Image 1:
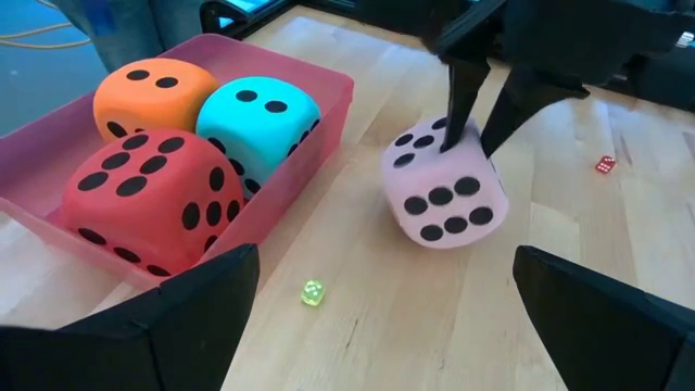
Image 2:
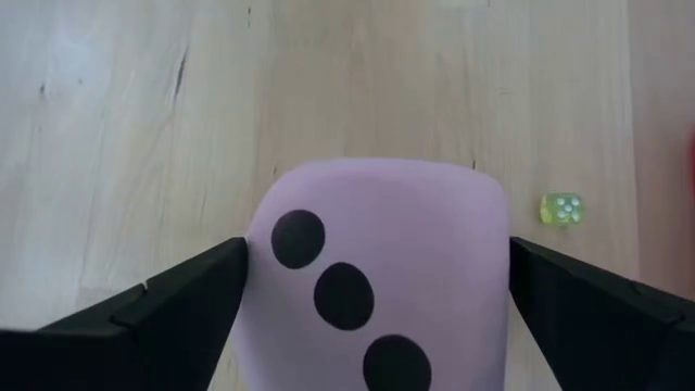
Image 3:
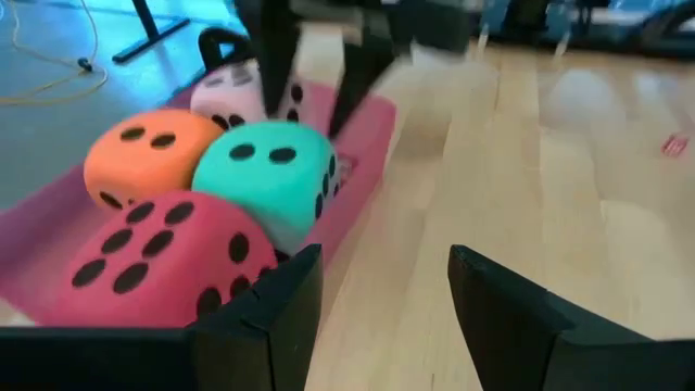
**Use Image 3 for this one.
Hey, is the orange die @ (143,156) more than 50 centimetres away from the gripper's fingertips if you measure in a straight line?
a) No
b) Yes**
a)

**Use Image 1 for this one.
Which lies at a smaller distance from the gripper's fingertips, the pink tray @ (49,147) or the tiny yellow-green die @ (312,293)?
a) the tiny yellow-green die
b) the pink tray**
a)

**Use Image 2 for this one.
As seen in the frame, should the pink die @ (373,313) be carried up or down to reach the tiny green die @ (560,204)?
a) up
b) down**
a)

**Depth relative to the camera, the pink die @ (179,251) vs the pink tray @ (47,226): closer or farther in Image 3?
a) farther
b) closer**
b)

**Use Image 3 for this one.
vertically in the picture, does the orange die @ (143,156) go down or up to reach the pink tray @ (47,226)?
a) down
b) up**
a)

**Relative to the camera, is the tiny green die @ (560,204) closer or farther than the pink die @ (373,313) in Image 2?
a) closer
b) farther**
b)

